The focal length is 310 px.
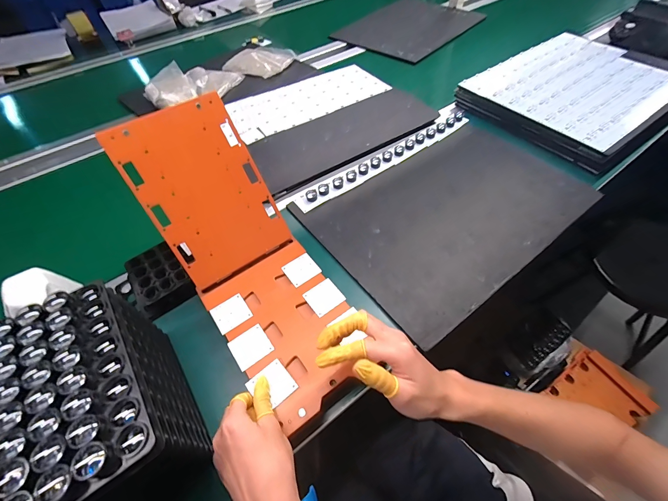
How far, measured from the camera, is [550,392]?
2.738 feet

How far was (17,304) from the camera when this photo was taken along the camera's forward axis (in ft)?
1.21

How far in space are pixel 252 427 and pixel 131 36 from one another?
1361 mm

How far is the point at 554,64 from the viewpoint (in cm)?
78.0

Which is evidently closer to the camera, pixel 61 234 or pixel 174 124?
pixel 174 124

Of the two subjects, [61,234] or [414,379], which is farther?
[61,234]

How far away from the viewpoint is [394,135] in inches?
28.15

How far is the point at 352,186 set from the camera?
624mm

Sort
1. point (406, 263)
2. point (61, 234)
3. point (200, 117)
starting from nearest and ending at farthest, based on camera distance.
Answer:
point (200, 117) < point (406, 263) < point (61, 234)

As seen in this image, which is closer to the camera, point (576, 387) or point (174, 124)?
point (174, 124)

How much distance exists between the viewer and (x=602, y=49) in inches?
33.27

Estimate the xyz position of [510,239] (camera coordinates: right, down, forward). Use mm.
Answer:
(300, -18, 524)

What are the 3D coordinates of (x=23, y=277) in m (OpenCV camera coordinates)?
(-0.386, 0.034, 0.383)

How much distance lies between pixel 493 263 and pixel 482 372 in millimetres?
576

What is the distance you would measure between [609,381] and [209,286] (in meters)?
1.03

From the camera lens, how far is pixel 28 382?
0.855ft

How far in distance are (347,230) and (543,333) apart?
2.551ft

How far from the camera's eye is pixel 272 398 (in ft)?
1.21

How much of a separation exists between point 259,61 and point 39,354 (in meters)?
0.91

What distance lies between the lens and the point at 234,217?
1.505 feet

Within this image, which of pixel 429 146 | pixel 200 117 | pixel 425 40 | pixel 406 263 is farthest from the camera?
pixel 425 40

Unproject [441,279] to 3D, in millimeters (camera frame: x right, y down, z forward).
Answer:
(171, 45, 489)

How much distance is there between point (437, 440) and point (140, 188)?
58.7 centimetres
